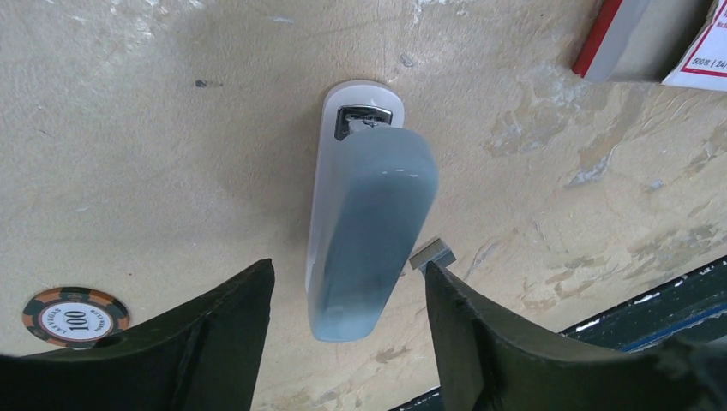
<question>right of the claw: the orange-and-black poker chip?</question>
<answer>No.</answer>
